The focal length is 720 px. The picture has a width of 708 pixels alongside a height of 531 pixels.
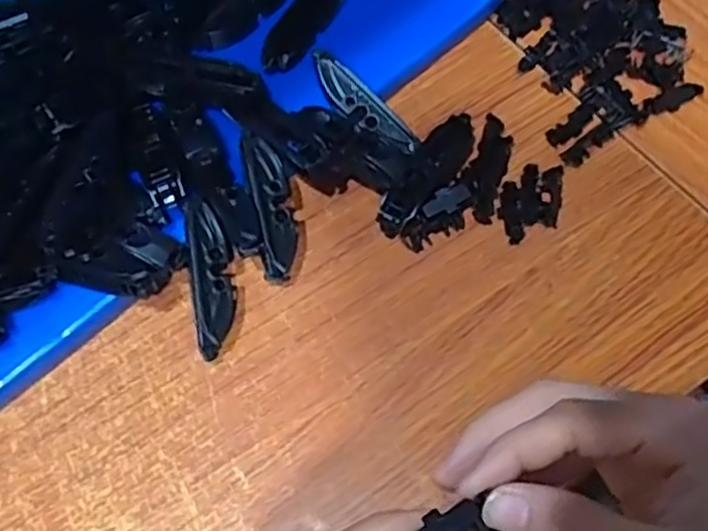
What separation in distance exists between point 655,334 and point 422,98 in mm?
186

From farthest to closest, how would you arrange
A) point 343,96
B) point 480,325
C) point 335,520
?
point 343,96 → point 480,325 → point 335,520

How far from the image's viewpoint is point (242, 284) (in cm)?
37.4

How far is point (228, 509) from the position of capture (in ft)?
1.052

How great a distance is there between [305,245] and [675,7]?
0.275 metres

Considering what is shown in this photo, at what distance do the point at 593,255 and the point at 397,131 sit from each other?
12.2 cm

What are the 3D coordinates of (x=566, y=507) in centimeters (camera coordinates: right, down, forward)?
(6.3, 7.2, 21.3)

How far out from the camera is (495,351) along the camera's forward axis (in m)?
0.345

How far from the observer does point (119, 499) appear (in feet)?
1.071

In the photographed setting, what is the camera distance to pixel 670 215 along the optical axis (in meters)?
0.372

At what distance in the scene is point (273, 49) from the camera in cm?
40.4

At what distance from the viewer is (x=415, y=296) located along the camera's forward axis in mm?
363

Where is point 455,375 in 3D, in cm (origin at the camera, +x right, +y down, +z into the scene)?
(4.8, 5.2, 34.0)

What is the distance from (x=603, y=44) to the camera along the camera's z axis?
427 millimetres

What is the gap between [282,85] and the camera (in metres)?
0.414

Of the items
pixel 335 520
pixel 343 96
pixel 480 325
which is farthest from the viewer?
pixel 343 96

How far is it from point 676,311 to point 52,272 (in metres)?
0.306

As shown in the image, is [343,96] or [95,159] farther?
[343,96]

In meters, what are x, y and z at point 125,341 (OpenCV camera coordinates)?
(-0.117, 0.039, 0.365)

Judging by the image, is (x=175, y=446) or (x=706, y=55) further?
(x=706, y=55)

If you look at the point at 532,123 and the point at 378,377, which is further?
the point at 532,123

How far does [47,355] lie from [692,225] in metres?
0.335

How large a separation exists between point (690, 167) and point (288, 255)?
0.222m
